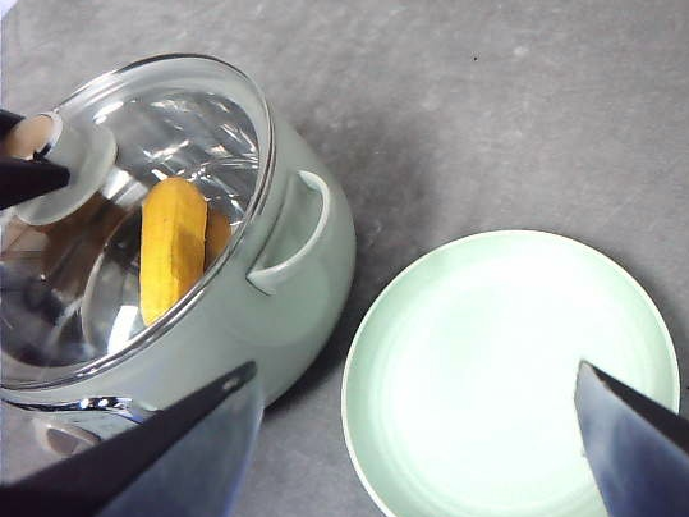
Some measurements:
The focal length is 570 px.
Operator: Can you tell how far the corn located at x=174, y=209 is from the camera? I need it in millimetres.
Robot: 413 millimeters.
Operator: What offset, measured in the gripper's frame, separates the fingertips from the lid located at x=185, y=118? I need it in millimetres.
Robot: Left by 175 millimeters / up by 17 millimeters / forward by 333 millimeters.
Operator: Report fingertip-to-plate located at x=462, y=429 range. I need it in millimetres.
Robot: 238 millimeters.
Operator: Where does the corn located at x=174, y=209 sit laterally compared with the fingertips? I need it in millimetres.
Robot: Left by 174 millimeters.
